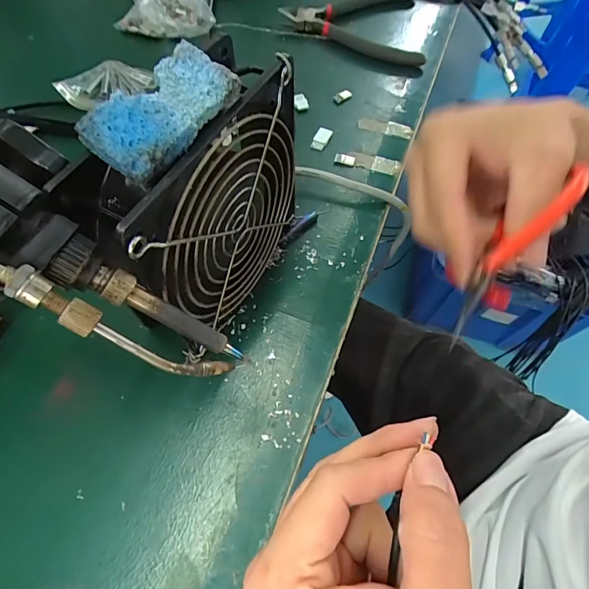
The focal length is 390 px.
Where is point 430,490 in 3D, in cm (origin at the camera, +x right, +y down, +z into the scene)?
(4.9, 7.1, 14.2)

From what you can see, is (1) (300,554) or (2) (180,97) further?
(2) (180,97)

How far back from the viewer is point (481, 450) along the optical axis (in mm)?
419

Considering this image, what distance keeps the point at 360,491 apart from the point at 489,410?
13.47 inches

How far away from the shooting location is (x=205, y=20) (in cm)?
37.9

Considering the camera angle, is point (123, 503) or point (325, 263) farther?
point (325, 263)

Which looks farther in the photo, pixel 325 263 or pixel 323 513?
pixel 325 263

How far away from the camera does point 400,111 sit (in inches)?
13.15

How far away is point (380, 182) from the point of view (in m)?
0.304

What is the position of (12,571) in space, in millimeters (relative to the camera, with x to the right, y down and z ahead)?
(-134, 132, 186)

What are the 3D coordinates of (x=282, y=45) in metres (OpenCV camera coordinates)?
(-0.012, -0.254, 0.398)

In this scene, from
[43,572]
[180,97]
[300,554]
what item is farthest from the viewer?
[43,572]

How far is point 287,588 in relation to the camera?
0.418 feet

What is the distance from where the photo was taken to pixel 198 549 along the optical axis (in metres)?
0.191

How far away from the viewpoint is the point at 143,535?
19.3cm

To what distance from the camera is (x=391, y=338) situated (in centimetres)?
49.0

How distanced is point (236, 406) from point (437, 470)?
115mm

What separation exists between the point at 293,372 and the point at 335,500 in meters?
0.097

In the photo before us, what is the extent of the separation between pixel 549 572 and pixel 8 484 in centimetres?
35.6

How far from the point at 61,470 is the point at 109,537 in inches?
1.76

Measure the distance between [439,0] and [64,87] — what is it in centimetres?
39.7

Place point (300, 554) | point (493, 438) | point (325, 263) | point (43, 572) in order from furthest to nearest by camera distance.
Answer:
point (493, 438)
point (325, 263)
point (43, 572)
point (300, 554)

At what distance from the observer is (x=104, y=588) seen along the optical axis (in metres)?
0.183
